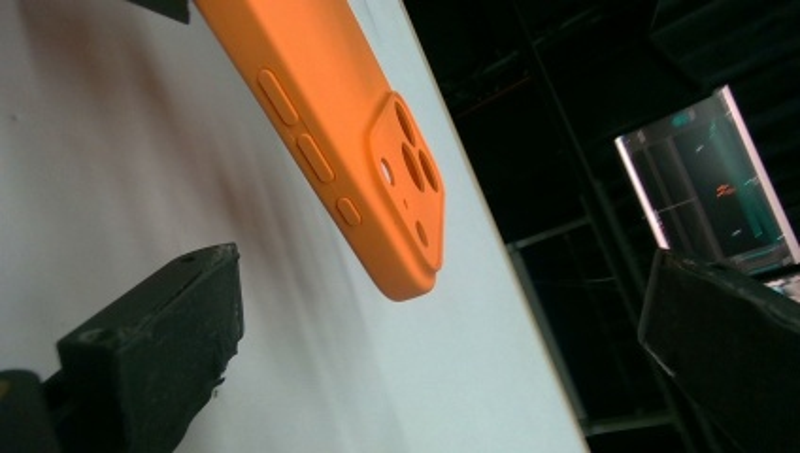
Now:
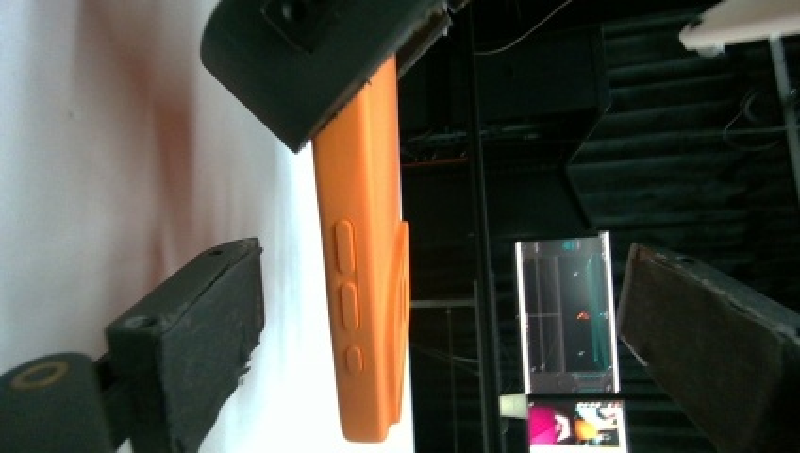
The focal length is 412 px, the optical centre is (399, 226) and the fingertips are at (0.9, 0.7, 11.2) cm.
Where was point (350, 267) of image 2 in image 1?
[293, 117]
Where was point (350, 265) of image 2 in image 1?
[292, 115]
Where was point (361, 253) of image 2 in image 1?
[297, 100]
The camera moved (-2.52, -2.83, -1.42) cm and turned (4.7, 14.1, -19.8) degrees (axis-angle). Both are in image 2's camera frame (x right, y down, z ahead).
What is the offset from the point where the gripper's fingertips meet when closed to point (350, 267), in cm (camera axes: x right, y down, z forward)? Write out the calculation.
In image 1: (293, 117)
Lens distortion: small
Corrected for the turn = (293, 117) rotated by (-4.7, -14.1, 19.8) degrees = (223, 95)
Disparity in y = 95 - 267 = -172 px
Pixels from centre = 95 - 226 = -131 px
Depth = (focal length * move down - pixels from centre * move ahead) / disparity = (412 * (-2.83) - (-131) * (-1.42)) / (-172) = (-1165.96 - 186.02) / (-172) = -1351.98 / (-172) = 7.9 cm
Right of the camera = (x - centre x) * depth / focal length = (350 - 399) * 7.9 / 412 = -0.9 cm
Down from the camera = (y - centre y) * depth / focal length = (267 - 226) * 7.9 / 412 = 0.8 cm
Offset = (right, down, depth) - fingertips = (-0.9, 0.8, 7.9) - (0.9, 0.7, 11.2) = (-1.8, 0.1, -3.3) cm
Is that point where the fingertips would close? maybe
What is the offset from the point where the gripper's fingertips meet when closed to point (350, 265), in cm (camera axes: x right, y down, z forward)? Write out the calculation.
In image 1: (292, 115)
Lens distortion: small
Corrected for the turn = (292, 115) rotated by (-4.7, -14.1, 19.8) degrees = (223, 93)
Disparity in y = 93 - 265 = -172 px
Pixels from centre = 93 - 226 = -133 px
Depth = (focal length * move down - pixels from centre * move ahead) / disparity = (412 * (-2.83) - (-133) * (-1.42)) / (-172) = (-1165.96 - 188.86) / (-172) = -1354.82 / (-172) = 7.9 cm
Right of the camera = (x - centre x) * depth / focal length = (350 - 399) * 7.9 / 412 = -0.9 cm
Down from the camera = (y - centre y) * depth / focal length = (265 - 226) * 7.9 / 412 = 0.7 cm
Offset = (right, down, depth) - fingertips = (-0.9, 0.7, 7.9) - (0.9, 0.7, 11.2) = (-1.8, 0.0, -3.3) cm
Is that point where the fingertips would close? maybe
